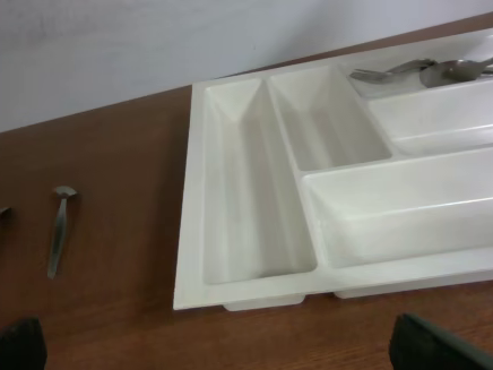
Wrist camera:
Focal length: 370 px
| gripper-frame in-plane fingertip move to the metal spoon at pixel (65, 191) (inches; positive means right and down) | -7, 4 |
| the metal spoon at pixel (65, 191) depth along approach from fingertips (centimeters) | 30 |
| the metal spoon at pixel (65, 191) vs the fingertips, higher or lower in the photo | higher |
